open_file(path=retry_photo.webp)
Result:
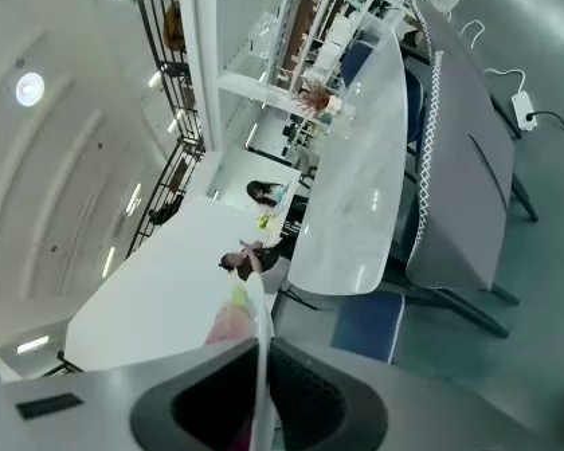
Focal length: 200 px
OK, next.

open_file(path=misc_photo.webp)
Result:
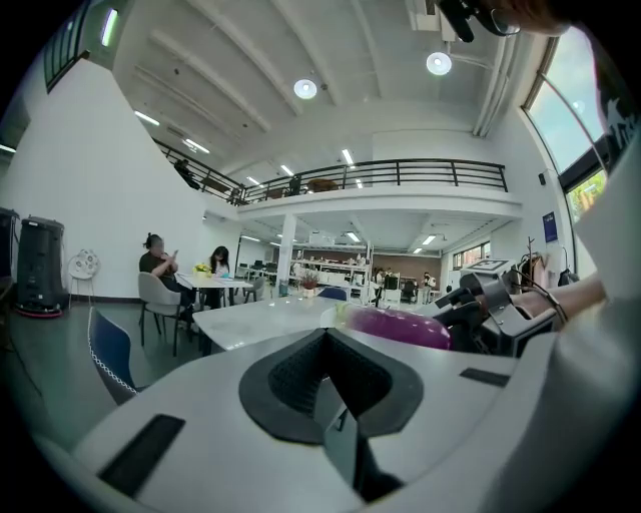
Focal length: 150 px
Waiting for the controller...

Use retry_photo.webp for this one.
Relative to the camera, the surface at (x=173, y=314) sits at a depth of three hundred one centimetres.
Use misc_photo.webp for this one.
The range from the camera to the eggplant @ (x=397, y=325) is fifteen centimetres.
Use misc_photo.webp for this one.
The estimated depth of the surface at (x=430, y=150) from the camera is two hundred eighty-three centimetres.
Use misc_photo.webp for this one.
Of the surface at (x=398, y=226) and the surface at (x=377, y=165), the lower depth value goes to the surface at (x=377, y=165).
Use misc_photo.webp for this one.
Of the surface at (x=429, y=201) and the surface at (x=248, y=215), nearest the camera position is the surface at (x=429, y=201).
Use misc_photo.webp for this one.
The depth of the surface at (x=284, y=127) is four hundred sixty-one centimetres.
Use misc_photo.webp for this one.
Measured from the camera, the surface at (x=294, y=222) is three hundred ninety-five centimetres away.
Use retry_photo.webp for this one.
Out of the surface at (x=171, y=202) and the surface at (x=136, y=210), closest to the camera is the surface at (x=171, y=202).
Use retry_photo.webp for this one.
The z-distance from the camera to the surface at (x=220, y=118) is four hundred five centimetres.
